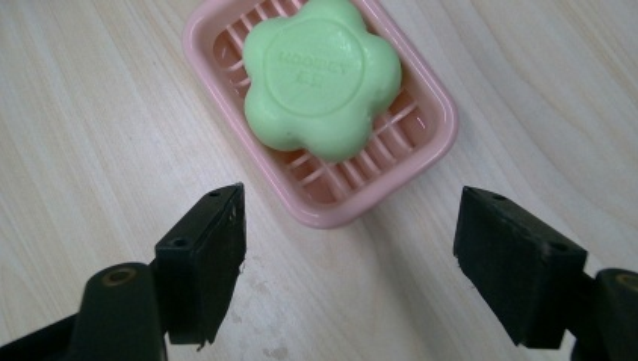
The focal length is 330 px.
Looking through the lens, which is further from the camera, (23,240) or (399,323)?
(23,240)

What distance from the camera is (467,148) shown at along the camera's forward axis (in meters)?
0.164

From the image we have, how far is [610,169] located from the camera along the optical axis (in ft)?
0.509

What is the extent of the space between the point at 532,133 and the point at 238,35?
154mm

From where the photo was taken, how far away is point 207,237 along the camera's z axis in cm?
7.0

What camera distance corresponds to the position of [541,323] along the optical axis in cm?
6.8

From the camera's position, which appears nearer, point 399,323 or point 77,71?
point 399,323

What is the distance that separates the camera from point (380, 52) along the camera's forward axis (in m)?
0.124

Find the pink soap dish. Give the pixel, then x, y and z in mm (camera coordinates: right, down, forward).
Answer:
(433,132), at (49, -21, 140)

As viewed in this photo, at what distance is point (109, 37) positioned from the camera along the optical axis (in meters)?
0.195

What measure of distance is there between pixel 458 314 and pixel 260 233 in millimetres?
106

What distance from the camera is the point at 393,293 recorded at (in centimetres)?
16.2

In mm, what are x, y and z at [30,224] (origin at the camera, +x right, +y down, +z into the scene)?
(-168, 26, 190)

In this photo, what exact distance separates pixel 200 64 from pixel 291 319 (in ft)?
0.433

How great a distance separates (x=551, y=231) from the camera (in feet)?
0.228

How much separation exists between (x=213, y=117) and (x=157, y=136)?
0.113 feet

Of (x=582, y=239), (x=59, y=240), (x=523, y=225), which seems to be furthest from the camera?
(x=59, y=240)

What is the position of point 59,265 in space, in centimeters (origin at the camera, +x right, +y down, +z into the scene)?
(-14.8, 4.8, 18.6)
